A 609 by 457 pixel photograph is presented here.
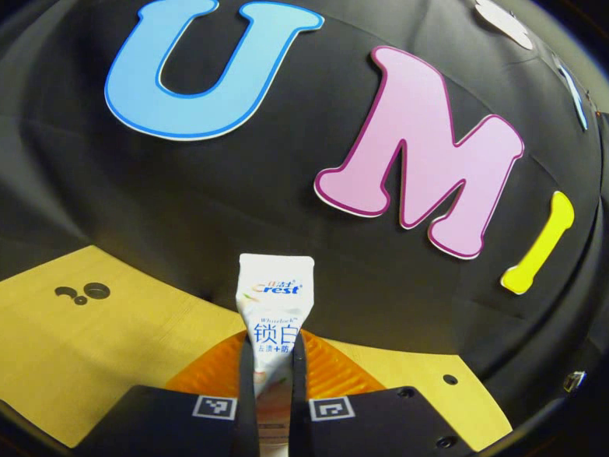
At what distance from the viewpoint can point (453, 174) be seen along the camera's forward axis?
1.109ft

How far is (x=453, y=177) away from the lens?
1.117ft

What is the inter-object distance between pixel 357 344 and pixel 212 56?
2.219ft

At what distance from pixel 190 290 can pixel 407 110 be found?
1.715 feet

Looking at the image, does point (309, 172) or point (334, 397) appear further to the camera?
point (309, 172)

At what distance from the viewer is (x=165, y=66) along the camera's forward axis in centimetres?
25.5

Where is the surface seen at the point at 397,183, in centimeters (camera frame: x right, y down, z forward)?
(13.8, -7.4, 34.6)

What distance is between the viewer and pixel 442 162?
332mm

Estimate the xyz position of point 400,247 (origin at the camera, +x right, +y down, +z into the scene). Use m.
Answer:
(0.163, 0.037, 0.397)

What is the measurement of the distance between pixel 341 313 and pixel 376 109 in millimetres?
407

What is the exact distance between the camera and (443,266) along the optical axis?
0.415 m

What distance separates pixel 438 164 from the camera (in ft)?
1.093

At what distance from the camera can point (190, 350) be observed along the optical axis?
12.80 inches

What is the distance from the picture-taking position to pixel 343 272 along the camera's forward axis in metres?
0.417

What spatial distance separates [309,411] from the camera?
0.213 feet

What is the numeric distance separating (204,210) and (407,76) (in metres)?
0.393

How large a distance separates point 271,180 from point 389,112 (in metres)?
0.205

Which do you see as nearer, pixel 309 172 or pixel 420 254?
pixel 309 172

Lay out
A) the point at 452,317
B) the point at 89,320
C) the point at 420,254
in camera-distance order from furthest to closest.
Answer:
the point at 452,317 > the point at 420,254 > the point at 89,320

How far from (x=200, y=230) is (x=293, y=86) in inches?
11.51

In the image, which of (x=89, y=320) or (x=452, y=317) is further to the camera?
(x=452, y=317)

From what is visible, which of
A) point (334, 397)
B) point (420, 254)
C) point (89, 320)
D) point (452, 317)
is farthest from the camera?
point (452, 317)

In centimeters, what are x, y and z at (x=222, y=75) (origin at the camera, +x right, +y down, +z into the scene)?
(-10.7, -24.3, 27.1)
